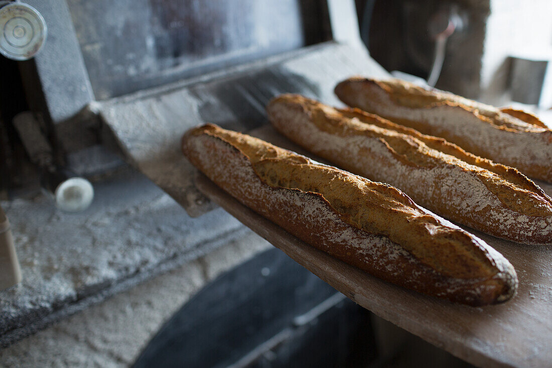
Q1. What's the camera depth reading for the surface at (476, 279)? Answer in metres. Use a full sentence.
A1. The camera sees the surface at (476, 279) at a depth of 0.511 m.

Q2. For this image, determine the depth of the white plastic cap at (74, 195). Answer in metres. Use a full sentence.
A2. From the lens, the white plastic cap at (74, 195) is about 0.752 m away.

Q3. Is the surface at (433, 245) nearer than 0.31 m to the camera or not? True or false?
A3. false

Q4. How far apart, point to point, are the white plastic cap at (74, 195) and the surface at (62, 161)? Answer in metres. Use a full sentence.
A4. The distance from the white plastic cap at (74, 195) to the surface at (62, 161) is 0.103 m.

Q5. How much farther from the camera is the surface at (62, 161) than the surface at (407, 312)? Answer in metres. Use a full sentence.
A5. The range offset of the surface at (62, 161) beyond the surface at (407, 312) is 0.303 m.

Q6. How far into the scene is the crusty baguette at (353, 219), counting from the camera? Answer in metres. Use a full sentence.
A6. In this image, the depth of the crusty baguette at (353, 219) is roughly 0.591 m.

